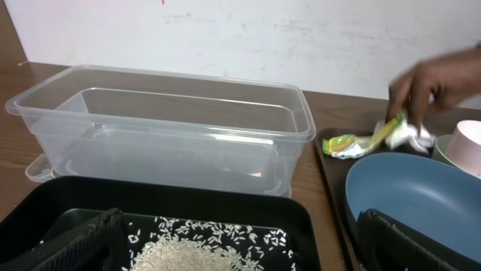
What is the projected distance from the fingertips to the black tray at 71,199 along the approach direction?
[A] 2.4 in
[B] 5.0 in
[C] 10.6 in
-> B
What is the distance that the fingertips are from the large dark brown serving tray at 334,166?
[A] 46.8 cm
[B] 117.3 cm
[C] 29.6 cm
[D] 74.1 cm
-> C
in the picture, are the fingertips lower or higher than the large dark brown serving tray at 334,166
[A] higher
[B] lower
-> B
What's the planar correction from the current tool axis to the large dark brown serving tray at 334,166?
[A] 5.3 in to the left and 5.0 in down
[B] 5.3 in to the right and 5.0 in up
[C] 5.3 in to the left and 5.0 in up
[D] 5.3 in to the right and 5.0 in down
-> D
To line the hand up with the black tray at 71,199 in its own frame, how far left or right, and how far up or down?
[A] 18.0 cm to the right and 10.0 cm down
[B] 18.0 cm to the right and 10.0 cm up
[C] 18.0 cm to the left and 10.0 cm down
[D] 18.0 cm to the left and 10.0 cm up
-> C
